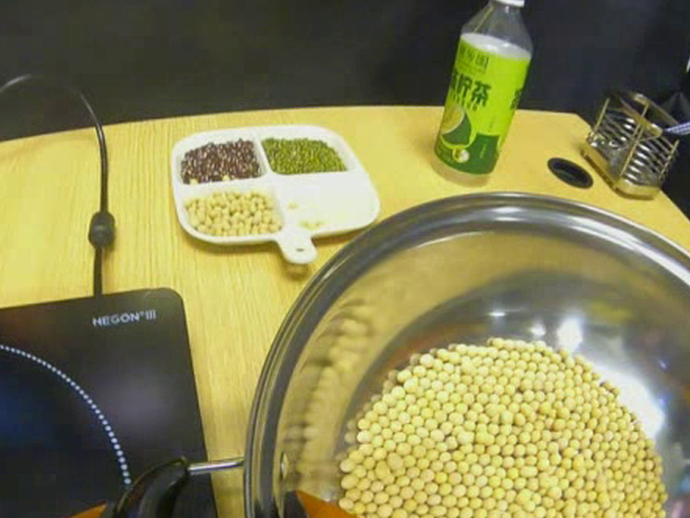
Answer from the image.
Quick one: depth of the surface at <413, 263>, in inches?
8.3 inches
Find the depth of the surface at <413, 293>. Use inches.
8.5 inches
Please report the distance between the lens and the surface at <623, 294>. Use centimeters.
23.8 centimeters
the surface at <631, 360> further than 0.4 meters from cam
nope
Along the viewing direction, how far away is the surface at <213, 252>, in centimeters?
32.6 centimeters
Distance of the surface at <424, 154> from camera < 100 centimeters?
yep
